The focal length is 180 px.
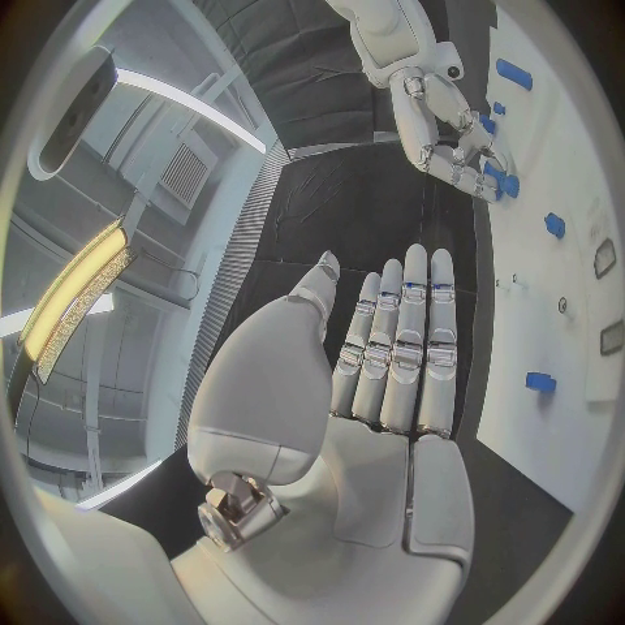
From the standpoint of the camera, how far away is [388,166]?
83.4 centimetres

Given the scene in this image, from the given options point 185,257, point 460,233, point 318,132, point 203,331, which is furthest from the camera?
point 185,257

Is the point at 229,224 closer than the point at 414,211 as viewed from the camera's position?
No

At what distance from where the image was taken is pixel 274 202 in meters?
1.20

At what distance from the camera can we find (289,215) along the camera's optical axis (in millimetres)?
1101

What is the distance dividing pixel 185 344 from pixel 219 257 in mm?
810

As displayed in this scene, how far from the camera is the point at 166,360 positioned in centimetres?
164.3

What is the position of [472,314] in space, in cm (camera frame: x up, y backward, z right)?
(0.1, -54.2, 62.9)

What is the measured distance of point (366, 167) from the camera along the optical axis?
90.2cm

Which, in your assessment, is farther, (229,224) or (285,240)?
(229,224)

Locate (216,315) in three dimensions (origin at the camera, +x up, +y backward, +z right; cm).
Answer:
(-0.5, -136.8, -84.6)

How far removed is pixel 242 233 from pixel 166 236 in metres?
1.35

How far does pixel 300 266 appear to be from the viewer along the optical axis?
3.277 feet

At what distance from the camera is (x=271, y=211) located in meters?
1.20

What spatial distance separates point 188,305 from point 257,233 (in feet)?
3.67

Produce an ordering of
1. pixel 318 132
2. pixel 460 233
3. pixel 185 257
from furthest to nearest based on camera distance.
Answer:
pixel 185 257 → pixel 318 132 → pixel 460 233

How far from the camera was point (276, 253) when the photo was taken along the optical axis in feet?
3.62

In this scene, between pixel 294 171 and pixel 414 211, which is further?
pixel 294 171

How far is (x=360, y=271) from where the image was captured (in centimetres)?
80.9

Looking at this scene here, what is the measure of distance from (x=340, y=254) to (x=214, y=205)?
6.352 feet

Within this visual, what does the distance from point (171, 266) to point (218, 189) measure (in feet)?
3.43

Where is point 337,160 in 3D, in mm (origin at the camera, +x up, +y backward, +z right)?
(836, -1014, 150)

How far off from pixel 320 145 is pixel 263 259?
857 mm
